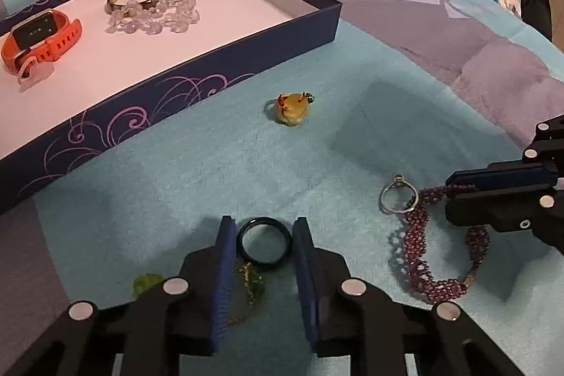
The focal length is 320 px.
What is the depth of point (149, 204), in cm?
13.5
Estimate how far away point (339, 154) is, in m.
0.16
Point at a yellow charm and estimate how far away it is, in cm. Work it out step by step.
Position in the image: (293, 107)
Opposite edges: (276, 109), (308, 109)
Size in pixels = 308 - 276 = 32 px
Physical size ≈ 1.7 cm
Distance from the camera = focal length × physical size / size in pixels = 320 × 1.7 / 32 = 17.0 cm
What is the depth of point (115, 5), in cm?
22.6
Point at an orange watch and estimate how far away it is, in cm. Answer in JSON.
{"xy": [60, 33], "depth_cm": 18.9}
